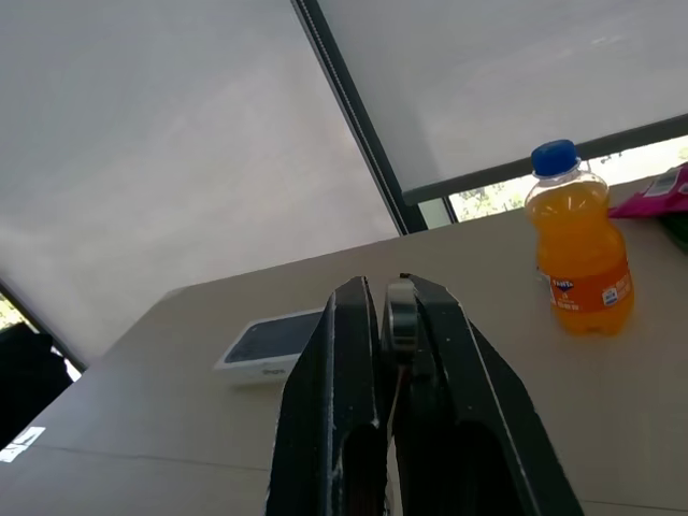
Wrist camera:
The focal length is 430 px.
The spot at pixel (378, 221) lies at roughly 34.5 inches from the camera.
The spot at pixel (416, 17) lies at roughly 24.3 inches from the camera.
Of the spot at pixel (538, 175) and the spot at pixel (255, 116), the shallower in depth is the spot at pixel (538, 175).
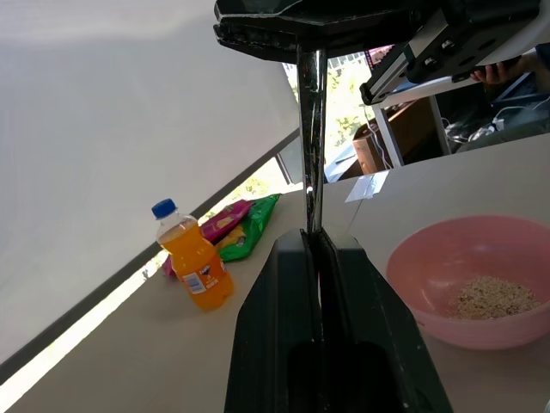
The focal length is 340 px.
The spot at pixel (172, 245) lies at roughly 16.9 inches from the camera.
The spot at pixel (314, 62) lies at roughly 4.0 inches from the camera.
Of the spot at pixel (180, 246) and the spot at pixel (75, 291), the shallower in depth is the spot at pixel (180, 246).
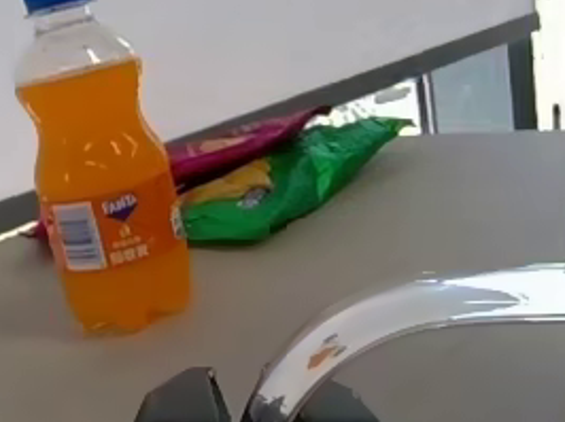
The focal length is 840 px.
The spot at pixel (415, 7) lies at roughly 45.3 inches from the camera.
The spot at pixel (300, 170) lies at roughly 20.6 inches from the camera.
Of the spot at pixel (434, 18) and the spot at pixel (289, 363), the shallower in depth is the spot at pixel (289, 363).
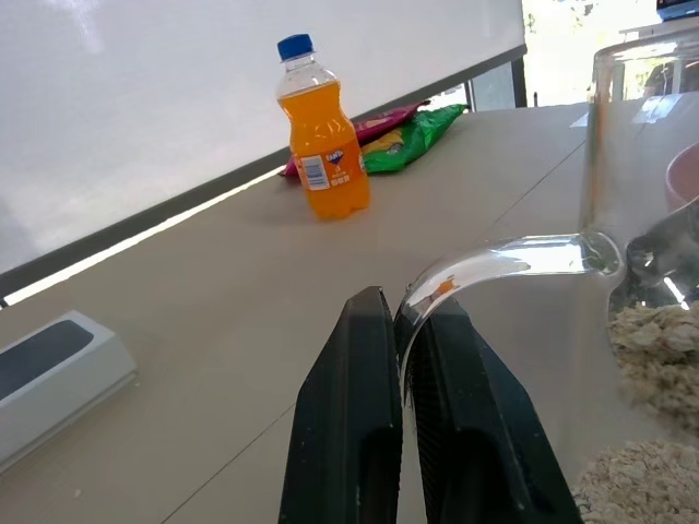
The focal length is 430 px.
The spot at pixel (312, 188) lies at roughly 15.7 inches from the camera.
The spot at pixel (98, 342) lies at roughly 9.9 inches from the camera.
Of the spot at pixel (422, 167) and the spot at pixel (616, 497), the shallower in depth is the spot at pixel (616, 497).
